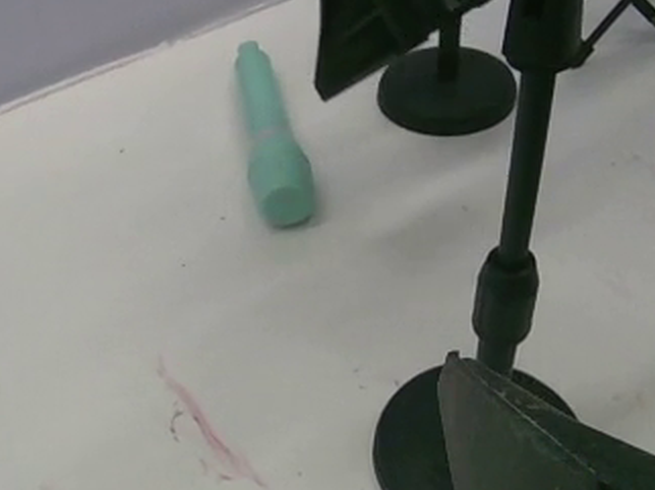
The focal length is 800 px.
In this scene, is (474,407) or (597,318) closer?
(474,407)

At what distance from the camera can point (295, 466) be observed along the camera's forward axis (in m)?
0.426

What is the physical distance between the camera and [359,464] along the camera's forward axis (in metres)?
0.426

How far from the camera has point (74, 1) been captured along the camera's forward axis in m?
0.701

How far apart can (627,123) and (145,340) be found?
395mm

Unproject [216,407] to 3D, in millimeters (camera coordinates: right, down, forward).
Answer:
(-65, 95, 456)

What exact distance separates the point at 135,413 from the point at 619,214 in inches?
13.53

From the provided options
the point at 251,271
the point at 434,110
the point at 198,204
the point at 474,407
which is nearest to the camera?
the point at 474,407

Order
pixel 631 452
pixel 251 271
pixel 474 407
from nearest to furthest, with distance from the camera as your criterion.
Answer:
pixel 631 452 → pixel 474 407 → pixel 251 271

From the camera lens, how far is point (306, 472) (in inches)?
16.66

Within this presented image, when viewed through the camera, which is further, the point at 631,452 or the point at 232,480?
the point at 232,480

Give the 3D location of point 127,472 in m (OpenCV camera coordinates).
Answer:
(-0.111, 0.126, 0.427)

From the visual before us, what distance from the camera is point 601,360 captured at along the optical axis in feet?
1.535

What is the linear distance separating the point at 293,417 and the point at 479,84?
33.2cm

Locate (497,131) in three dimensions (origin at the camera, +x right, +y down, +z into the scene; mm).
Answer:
(129, -87, 630)

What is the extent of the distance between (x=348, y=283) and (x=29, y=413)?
0.215m

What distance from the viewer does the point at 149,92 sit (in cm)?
70.2

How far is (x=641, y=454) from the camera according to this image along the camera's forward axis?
0.327 ft

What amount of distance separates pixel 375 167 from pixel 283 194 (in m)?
0.098

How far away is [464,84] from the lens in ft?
2.129

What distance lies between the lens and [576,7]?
232 mm

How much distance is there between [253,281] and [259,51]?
0.818 ft

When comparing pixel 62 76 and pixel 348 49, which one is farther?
pixel 62 76
